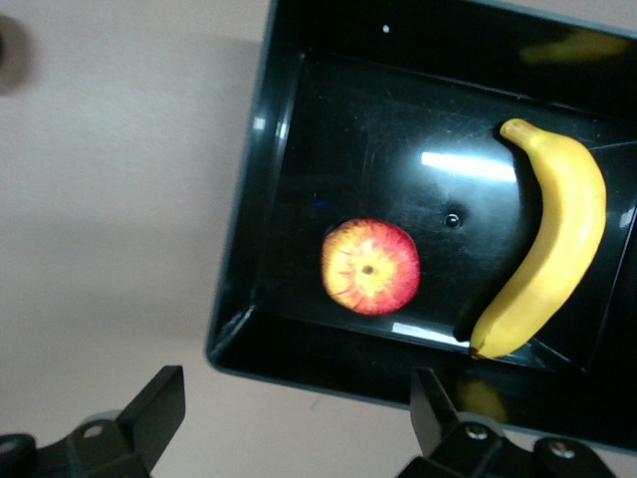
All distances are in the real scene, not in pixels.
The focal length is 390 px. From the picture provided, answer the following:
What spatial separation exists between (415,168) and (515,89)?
0.098m

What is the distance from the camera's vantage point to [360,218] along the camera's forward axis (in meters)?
0.321

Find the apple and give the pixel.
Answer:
(368,265)

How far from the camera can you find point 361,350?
0.986 ft

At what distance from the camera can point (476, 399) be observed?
26.2 cm

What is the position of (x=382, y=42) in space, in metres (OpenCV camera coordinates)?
(0.044, -0.144, 0.275)

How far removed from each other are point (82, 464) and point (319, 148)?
0.869 ft

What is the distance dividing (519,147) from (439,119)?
7.0cm

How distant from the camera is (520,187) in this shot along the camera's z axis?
0.317 m

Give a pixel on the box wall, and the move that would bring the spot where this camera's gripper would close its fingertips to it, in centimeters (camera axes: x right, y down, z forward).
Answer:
(250, 199), offset (-3.6, -9.0, 8.5)

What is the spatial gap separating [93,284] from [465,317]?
32.1cm

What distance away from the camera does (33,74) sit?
309 mm

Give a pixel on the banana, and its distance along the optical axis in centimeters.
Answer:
(552, 250), 28.7 centimeters

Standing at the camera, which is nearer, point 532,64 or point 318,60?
point 532,64

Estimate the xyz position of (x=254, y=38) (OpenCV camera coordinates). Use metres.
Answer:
(-0.054, -0.164, 0.306)

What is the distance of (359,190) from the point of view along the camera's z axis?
0.319m

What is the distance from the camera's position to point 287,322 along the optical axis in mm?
323

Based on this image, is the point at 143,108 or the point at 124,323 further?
the point at 124,323

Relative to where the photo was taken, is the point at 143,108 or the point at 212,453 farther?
the point at 212,453

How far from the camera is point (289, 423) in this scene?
34.4 cm
